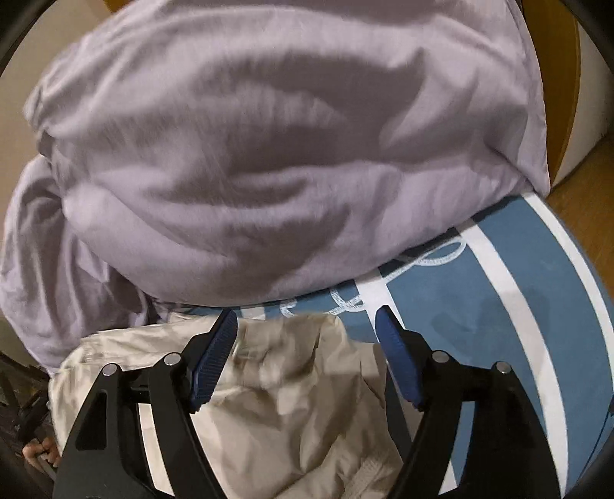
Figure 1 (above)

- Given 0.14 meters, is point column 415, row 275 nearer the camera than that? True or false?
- false
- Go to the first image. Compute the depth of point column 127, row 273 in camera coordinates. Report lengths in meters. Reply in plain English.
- Approximately 0.175 meters.
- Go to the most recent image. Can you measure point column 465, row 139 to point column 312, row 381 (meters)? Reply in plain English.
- approx 0.235 meters
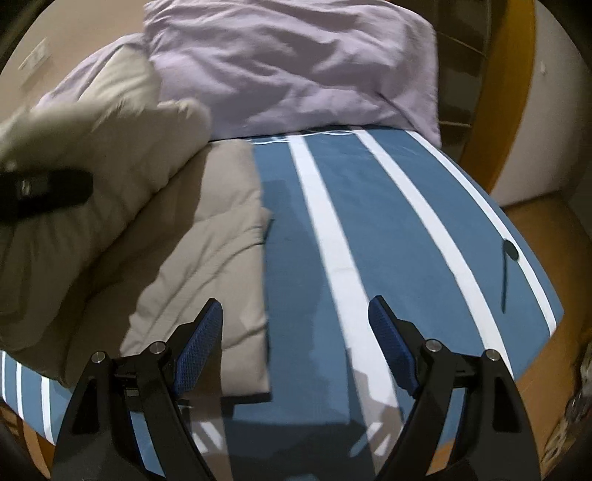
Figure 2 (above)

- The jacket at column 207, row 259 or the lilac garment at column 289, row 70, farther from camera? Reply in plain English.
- The lilac garment, I'd say.
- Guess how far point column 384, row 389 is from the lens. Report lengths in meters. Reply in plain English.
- About 0.134 meters from the camera.
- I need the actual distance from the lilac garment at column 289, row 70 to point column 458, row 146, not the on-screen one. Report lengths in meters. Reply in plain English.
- I get 1.350 meters.
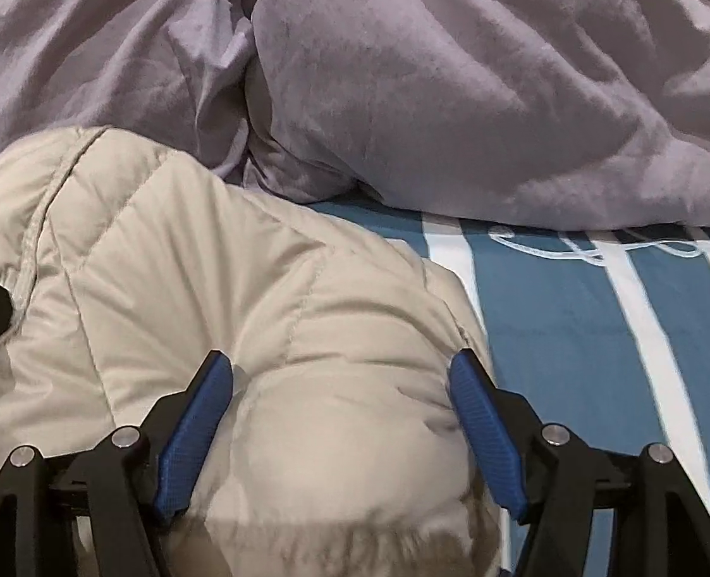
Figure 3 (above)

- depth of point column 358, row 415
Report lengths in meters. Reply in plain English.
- Maybe 0.093 meters.
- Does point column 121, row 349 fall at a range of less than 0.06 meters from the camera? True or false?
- false
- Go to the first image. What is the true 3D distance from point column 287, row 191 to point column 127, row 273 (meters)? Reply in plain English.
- Somewhere around 0.169 meters.
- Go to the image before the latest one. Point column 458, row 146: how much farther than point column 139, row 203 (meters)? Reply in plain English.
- Point column 458, row 146 is farther by 0.959 meters.
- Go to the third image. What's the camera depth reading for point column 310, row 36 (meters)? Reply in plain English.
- 0.192 meters or so.
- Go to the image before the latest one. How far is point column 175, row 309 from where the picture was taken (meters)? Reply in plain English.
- It's 0.130 meters away.
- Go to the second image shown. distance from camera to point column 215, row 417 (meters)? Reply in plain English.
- 0.125 meters or so.
